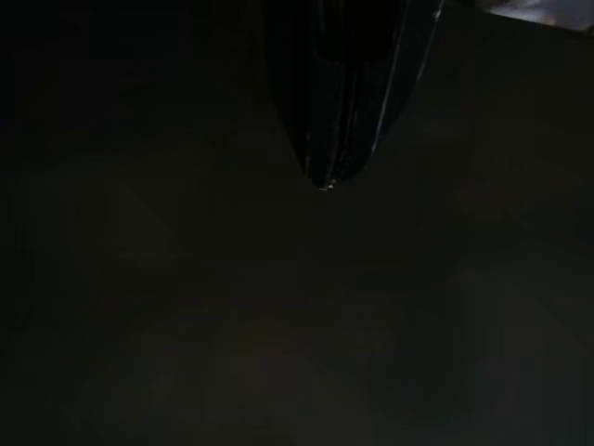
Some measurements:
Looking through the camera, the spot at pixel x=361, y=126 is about 3.1 inches away.
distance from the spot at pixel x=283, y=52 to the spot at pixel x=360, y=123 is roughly 0.8 inches
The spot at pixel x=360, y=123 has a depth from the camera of 3.1 inches.
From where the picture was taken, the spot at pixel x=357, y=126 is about 3.1 inches away.
